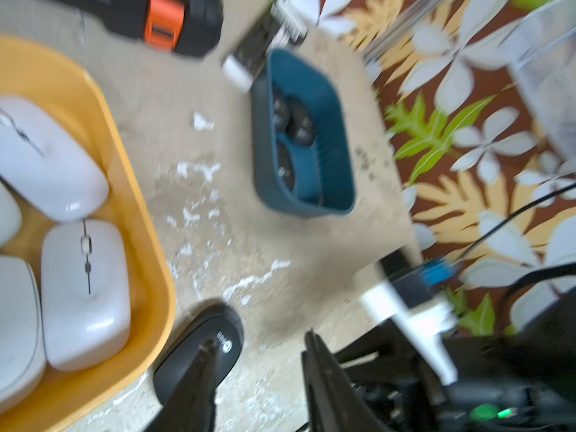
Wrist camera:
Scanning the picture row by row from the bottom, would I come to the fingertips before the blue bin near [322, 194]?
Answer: Yes
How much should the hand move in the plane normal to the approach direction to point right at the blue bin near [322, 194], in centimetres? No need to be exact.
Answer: Right: 10 centimetres / down: 8 centimetres
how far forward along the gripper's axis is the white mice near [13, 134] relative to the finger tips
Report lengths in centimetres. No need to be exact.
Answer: 13 centimetres
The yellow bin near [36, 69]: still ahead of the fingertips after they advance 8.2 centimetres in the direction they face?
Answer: Yes
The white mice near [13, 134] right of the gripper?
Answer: No
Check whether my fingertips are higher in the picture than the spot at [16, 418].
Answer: Yes
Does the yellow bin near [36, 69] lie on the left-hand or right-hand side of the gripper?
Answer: Left
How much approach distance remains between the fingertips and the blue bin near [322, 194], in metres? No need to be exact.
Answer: 0.33 metres
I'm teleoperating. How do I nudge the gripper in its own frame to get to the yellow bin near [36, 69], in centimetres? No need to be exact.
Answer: Left: 18 centimetres / up: 10 centimetres / forward: 15 centimetres
